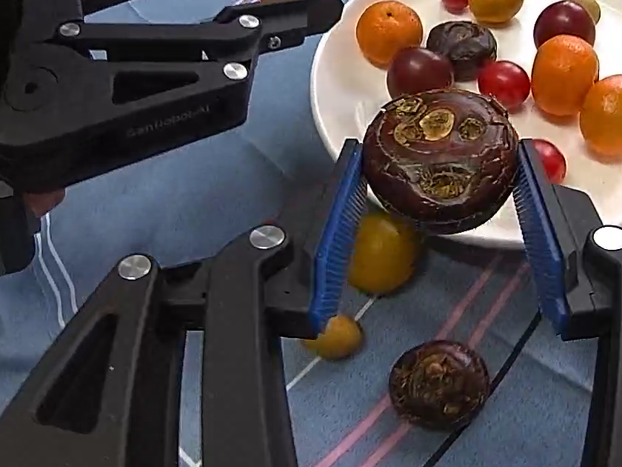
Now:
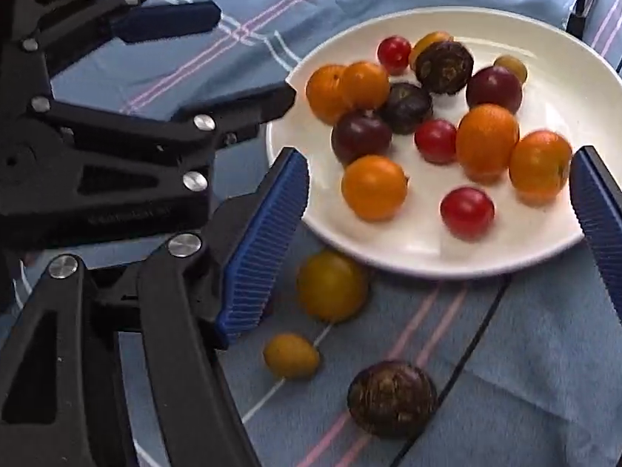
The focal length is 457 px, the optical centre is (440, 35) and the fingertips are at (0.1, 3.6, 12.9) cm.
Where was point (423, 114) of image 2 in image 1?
[486, 58]
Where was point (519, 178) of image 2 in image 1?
[590, 129]
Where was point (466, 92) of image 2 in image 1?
[533, 33]
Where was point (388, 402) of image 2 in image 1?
[434, 391]
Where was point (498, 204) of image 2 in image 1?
[569, 159]
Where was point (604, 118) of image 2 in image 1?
out of view
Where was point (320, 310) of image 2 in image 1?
[363, 281]
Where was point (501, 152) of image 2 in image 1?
[574, 95]
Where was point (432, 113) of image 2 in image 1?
[496, 56]
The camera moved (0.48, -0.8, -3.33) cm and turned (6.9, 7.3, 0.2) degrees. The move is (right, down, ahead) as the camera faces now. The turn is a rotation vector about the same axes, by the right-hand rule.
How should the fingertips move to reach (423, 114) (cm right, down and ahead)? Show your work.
Same point in image 1: (486, 58)
Lens distortion: small
With the camera's turn undone = (486, 58) rotated by (-6.9, -7.3, -0.2) degrees = (428, 114)
Shift in x = 428 − 423 = 5 px, too small to triangulate
Depth ≈ 31.1 cm
Right of the camera = (x − centre x) × depth / focal length = (423 − 440) × 31.1 / 457 = -1.2 cm
Down from the camera = (y − centre y) × depth / focal length = (114 − 35) × 31.1 / 457 = 5.4 cm
From the fingertips = (right, down, depth) − fingertips = (-1.2, 5.4, 31.1) − (0.1, 3.6, 12.9) = (-1.3, 1.8, 18.2) cm
Between the fingers? no
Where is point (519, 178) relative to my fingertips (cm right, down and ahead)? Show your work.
Same point in image 1: (590, 129)
Lens distortion: too large to triangulate
Depth ≈ 25.6 cm
Right of the camera ≈ 4.6 cm
Down from the camera ≈ 8.3 cm
From the fingertips = (right, down, depth) − fingertips = (4.6, 8.3, 25.6) − (0.1, 3.6, 12.9) = (4.5, 4.7, 12.7) cm
Between the fingers? no
